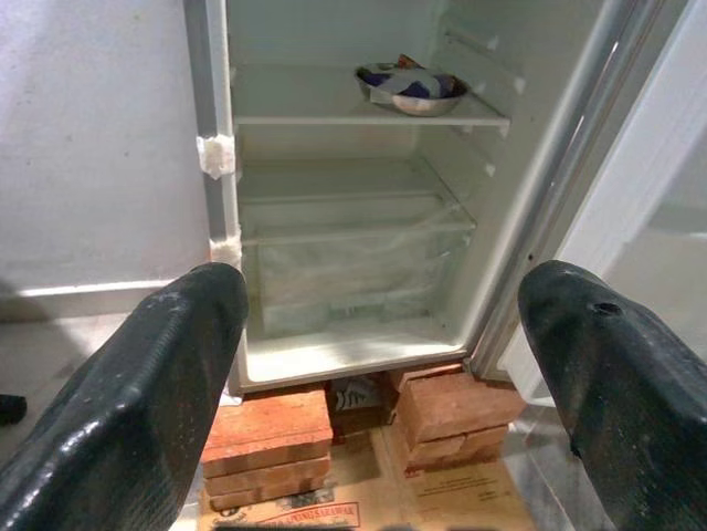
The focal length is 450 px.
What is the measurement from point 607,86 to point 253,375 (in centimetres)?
62.9

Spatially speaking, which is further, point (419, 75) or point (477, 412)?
point (477, 412)

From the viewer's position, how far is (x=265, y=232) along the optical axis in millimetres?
742

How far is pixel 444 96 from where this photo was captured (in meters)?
0.601

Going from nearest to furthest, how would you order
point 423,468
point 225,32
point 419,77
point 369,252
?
point 225,32, point 419,77, point 369,252, point 423,468

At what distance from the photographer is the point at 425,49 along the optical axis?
78.0 cm

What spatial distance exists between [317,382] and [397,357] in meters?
0.146

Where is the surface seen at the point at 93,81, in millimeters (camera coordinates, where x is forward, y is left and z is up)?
(770, 453, 323)

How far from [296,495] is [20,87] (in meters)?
0.853

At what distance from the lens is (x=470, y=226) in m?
0.740

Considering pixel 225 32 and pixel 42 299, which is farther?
pixel 42 299

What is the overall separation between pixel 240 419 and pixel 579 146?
631mm

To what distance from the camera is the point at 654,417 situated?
0.201 ft

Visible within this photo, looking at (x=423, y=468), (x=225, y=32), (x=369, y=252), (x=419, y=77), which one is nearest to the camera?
(x=225, y=32)

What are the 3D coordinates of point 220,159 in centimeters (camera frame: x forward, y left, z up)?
(45.6, 13.8, 11.0)

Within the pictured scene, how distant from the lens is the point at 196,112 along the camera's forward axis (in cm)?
41.9

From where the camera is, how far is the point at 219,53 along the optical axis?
0.398m

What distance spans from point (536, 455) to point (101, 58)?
1.120m

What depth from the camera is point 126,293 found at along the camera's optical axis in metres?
1.054

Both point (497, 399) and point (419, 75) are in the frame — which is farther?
point (497, 399)

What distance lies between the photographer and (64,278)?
1002mm

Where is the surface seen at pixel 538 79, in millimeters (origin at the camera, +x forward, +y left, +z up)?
(574, -234, 243)

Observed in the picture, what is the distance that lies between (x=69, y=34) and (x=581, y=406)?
907mm
